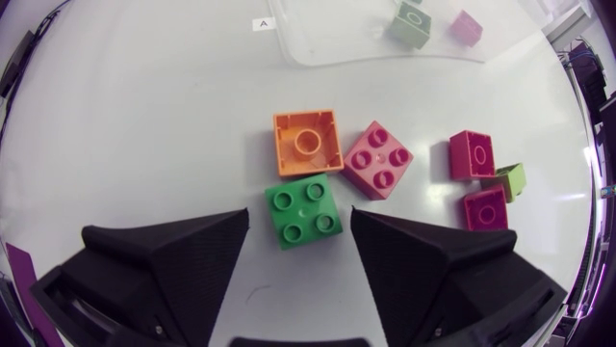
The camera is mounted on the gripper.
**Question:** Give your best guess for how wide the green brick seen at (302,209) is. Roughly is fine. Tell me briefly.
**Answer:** 32mm

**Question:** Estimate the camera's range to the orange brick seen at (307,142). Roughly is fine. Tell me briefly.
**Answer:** About 112mm.

